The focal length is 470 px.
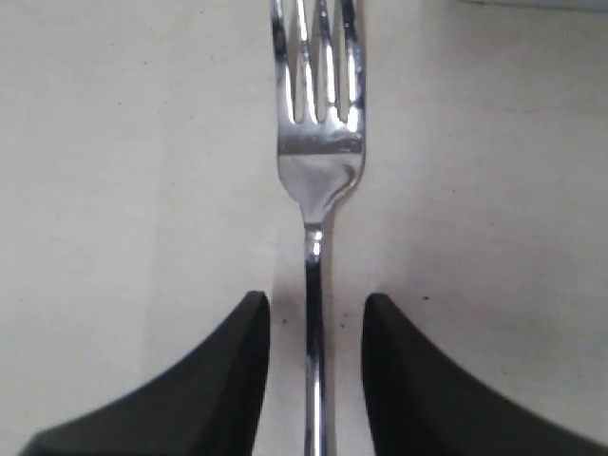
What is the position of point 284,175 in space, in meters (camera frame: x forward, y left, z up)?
(0.137, 0.005, 0.010)

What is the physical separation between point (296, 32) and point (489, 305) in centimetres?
9.2

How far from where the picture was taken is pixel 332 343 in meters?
0.134

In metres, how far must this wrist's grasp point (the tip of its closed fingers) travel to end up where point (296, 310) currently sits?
0.017

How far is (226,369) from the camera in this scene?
0.263ft

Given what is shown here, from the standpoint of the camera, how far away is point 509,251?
0.123 meters

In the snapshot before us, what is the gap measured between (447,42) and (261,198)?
6.7 centimetres

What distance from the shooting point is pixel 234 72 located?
14.0 centimetres

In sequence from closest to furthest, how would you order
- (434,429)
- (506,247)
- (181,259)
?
(434,429) → (506,247) → (181,259)

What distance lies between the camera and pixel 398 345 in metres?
0.091

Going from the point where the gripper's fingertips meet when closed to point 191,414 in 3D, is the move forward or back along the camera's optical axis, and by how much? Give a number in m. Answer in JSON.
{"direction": "back", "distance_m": 0.056}

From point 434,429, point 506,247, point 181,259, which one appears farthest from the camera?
point 181,259

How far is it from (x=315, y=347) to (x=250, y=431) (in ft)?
0.129

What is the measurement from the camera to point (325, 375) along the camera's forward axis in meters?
0.134

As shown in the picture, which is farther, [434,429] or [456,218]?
[456,218]

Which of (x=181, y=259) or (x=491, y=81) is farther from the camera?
(x=181, y=259)

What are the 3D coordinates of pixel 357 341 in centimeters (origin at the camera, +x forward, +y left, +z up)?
(13.2, -1.5, -3.7)

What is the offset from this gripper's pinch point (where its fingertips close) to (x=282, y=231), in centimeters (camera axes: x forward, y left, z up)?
(1.7, 0.8, 2.7)

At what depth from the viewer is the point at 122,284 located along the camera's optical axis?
150 millimetres

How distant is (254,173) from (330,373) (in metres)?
0.062

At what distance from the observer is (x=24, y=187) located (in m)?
0.158

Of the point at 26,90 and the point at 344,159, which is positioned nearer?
the point at 344,159

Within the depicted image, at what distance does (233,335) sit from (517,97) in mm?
92

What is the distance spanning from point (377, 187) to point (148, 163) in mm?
72

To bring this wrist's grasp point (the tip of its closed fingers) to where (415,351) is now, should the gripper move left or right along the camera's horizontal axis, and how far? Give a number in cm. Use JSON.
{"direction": "right", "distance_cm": 2.0}

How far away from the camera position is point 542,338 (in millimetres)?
121

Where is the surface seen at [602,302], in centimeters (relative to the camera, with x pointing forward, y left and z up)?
(11.8, -7.5, -2.3)
